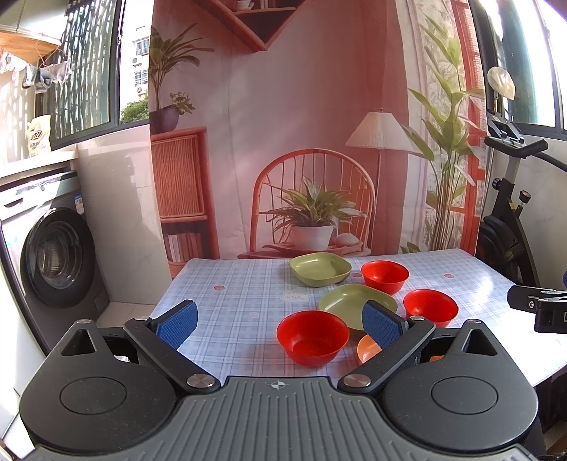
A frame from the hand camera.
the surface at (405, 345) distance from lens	7 cm.
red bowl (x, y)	(313, 337)
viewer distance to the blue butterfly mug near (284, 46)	No blue butterfly mug in view.
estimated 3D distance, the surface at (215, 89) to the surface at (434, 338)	78 cm.
